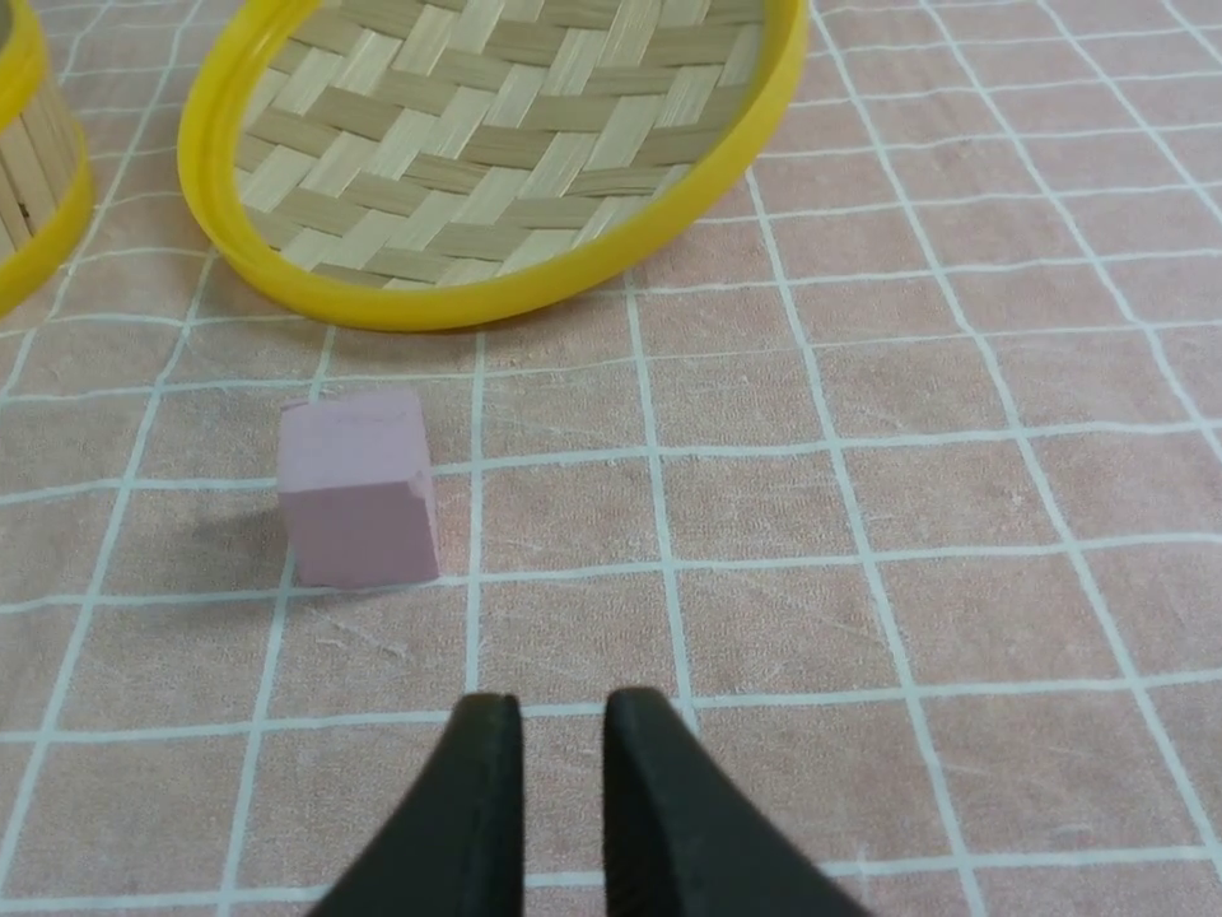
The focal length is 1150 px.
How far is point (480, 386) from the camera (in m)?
0.341
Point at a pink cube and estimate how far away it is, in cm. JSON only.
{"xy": [351, 454], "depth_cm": 27.2}
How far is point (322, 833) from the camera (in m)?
0.240
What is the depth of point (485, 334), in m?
0.358
